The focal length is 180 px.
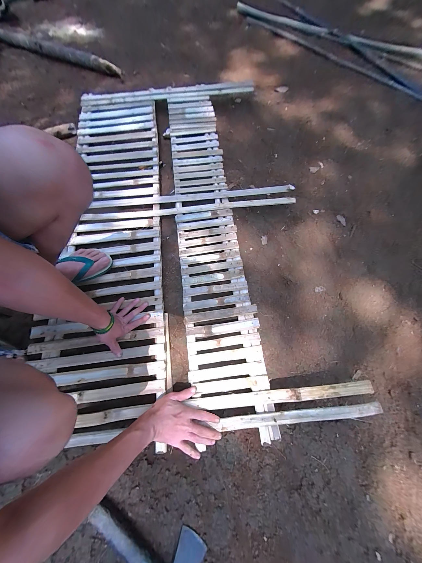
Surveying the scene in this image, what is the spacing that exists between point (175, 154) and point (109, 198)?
359mm

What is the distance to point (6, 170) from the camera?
0.237 metres

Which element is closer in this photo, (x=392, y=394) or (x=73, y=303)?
(x=73, y=303)

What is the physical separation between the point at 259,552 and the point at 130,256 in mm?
844

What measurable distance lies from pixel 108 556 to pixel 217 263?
2.476ft

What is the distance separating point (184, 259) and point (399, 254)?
814 mm

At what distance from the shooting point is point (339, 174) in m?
0.808

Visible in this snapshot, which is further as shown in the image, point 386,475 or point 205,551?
point 386,475

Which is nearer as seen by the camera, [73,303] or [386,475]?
[73,303]

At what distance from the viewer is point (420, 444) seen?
1.607 feet

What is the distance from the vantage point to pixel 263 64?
3.567ft

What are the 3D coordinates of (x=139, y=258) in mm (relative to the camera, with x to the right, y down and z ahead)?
(-253, -81, 640)

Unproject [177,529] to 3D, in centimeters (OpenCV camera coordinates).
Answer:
(-7.7, 57.7, 42.1)

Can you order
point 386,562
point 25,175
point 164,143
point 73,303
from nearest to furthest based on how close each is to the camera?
1. point 25,175
2. point 73,303
3. point 386,562
4. point 164,143

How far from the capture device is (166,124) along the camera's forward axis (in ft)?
2.956

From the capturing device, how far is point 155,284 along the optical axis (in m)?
0.601

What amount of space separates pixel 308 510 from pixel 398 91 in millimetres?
1756

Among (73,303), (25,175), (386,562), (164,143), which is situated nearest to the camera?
(25,175)

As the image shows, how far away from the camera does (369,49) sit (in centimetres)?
100.0

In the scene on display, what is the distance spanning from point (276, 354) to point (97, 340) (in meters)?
0.543

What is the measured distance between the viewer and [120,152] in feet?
2.781

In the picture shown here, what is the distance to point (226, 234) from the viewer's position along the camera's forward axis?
2.165 feet

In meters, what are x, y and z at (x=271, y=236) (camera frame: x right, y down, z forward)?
(0.237, -0.176, 0.709)
